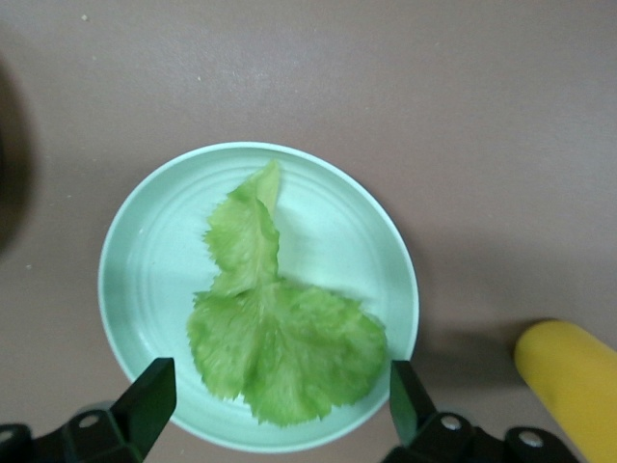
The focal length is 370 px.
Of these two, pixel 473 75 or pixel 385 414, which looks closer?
pixel 473 75

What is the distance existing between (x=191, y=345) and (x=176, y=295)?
3.5cm

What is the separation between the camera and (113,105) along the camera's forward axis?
23.9cm

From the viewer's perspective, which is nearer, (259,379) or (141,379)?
(141,379)

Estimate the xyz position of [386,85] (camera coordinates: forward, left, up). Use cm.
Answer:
(21.7, -4.4, 8.6)

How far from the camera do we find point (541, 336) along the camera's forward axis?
221mm

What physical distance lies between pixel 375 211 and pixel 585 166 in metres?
0.125

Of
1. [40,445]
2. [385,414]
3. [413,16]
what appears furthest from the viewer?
[385,414]

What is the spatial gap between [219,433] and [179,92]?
22.5 centimetres

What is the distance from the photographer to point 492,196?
0.221m

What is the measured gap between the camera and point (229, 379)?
240 mm

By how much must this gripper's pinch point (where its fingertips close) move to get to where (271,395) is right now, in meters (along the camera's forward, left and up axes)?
(0.083, 0.015, -0.049)

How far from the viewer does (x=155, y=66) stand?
0.231 m

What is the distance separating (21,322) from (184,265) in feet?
0.481

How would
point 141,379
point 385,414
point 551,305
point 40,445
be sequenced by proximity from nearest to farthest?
point 40,445 < point 141,379 < point 551,305 < point 385,414

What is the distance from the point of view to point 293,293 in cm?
23.0

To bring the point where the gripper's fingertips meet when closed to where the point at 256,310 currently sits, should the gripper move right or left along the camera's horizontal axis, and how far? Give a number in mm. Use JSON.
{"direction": "left", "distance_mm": 23}

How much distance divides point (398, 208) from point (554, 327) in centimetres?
11.8

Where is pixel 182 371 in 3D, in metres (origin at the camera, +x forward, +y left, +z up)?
(0.258, 0.089, -0.097)

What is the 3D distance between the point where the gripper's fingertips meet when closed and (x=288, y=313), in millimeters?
70

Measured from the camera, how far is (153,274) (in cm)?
25.1

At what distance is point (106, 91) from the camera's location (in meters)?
0.238

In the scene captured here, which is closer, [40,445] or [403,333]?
[40,445]

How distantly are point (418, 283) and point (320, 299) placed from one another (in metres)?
0.065

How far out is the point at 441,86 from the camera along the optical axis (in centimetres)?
21.3

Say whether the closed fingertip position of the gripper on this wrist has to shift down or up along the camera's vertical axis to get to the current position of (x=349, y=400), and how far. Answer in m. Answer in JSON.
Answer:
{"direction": "down", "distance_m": 0.048}

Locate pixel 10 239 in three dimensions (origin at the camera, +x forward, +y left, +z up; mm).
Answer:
(268, 218, -5)
